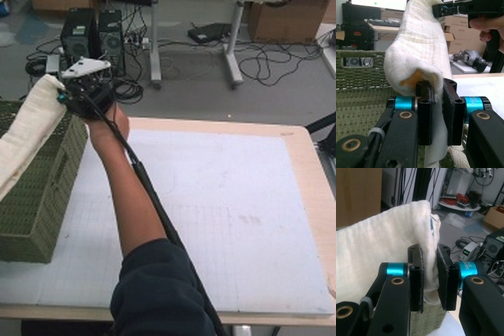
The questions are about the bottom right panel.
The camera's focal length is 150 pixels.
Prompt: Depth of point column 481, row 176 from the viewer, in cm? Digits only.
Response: 261.0

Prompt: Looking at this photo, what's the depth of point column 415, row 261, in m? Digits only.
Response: 0.086

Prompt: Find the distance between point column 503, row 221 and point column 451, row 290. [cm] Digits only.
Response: 243.3

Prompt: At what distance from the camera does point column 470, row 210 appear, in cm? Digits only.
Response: 258.7

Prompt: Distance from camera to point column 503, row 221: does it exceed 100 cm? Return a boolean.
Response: true

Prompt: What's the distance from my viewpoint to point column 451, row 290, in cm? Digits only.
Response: 8.0

